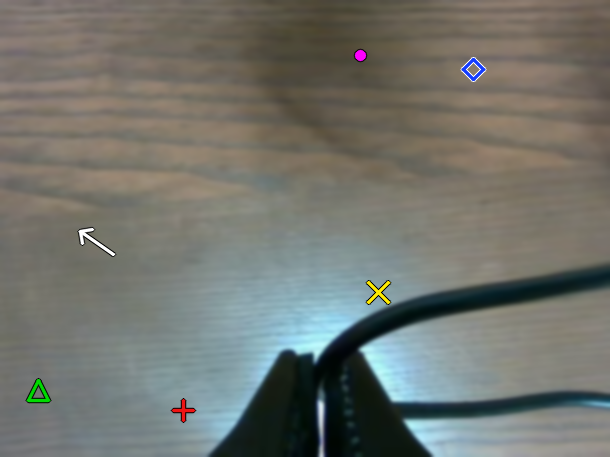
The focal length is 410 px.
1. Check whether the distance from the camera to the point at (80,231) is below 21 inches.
Yes.
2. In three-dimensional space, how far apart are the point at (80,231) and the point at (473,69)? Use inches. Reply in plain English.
It's about 9.1 inches.
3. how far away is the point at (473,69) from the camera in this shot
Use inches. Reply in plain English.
Approximately 8.7 inches.
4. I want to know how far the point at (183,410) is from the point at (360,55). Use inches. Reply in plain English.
Looks like 8.7 inches.
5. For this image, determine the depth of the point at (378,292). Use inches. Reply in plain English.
Somewhere near 9.1 inches.
